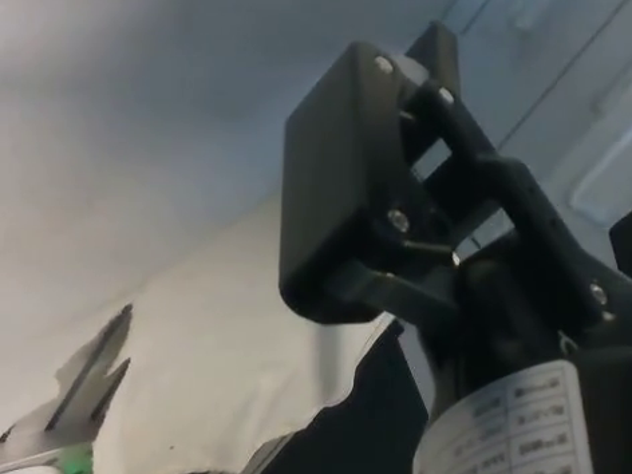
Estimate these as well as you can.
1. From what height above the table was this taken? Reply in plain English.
The camera is at 0.312 meters.
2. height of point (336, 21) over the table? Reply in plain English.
It's 0.000 meters up.
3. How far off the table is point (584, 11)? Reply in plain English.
It's 0.083 meters up.
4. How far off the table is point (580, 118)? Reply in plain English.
Its height is 0.128 meters.
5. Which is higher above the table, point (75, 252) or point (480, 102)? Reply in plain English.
Point (480, 102) is higher.
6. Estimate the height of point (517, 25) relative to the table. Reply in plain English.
It's 0.052 meters up.
